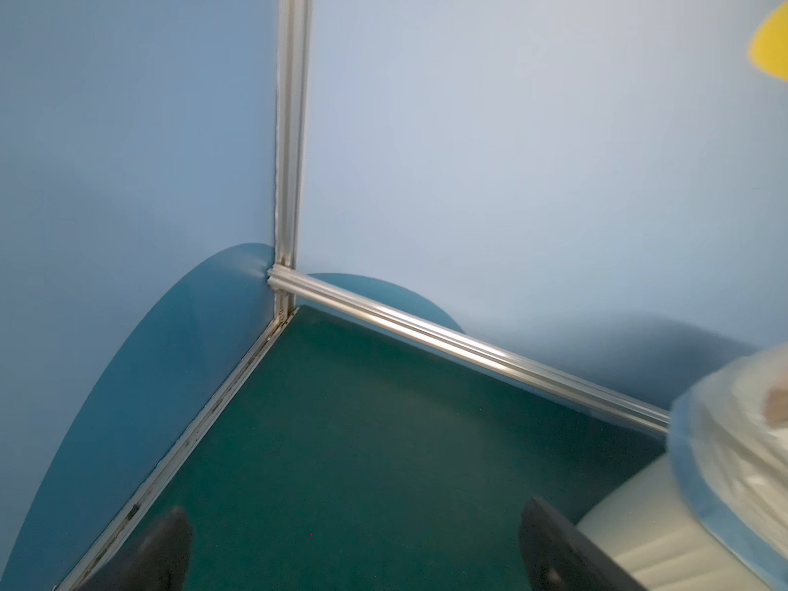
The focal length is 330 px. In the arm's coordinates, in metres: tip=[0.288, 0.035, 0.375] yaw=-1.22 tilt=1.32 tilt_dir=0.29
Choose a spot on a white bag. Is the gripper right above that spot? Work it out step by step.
White bag: at (721, 448)
Spot straight below the gripper: below the image
Offset right in the image ≈ 0.318 m
Offset up in the image ≈ 0.089 m
Image right, in the arm's axes = (cos(yaw), sin(yaw)) = (cos(-1.22), sin(-1.22)) = (0.344, -0.939)
Image up, in the arm's axes = (-sin(yaw), cos(yaw)) = (0.939, 0.344)
Move = offset right × image right + offset up × image up = 0.318 × (0.344, -0.939) + 0.089 × (0.939, 0.344) = (0.193, -0.268) m
Goal = tip + move = (0.288, 0.035) + (0.193, -0.268) = (0.481, -0.233) m
Distance to move = √(0.193² + (-0.268)²) = 0.330 m
Lined up (within 0.02 m)? 0.330 ≥ 0.02, so no
